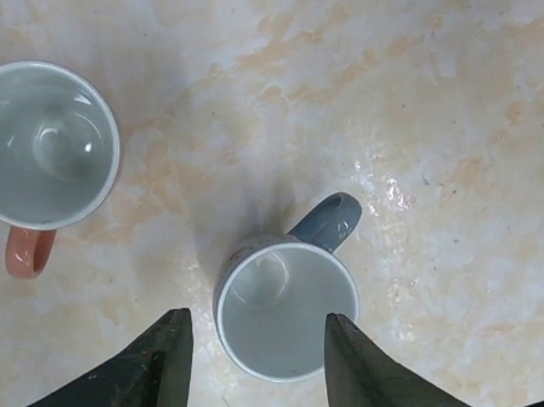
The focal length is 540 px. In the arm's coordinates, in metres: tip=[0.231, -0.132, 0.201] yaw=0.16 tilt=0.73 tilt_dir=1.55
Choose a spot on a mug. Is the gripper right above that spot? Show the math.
Mug: at (35, 132)
Going straight down, the gripper lands at: (204, 243)
Offset right in the picture ≈ -0.093 m
Offset up in the picture ≈ 0.064 m
Picture right, in the arm's axes = (cos(yaw), sin(yaw)) = (cos(0.16), sin(0.16)) = (0.987, 0.159)
Picture up, in the arm's axes = (-sin(yaw), cos(yaw)) = (-0.159, 0.987)
Move = offset right · picture right + offset up · picture up = -0.093 · (0.987, 0.159) + 0.064 · (-0.159, 0.987) = (-0.102, 0.048) m
New position = tip + move = (0.231, -0.132) + (-0.102, 0.048) = (0.129, -0.084) m
Distance to move = √((-0.102)² + 0.048²) = 0.113 m
Lined up (within 0.02 m)? 0.113 ≥ 0.02, so no
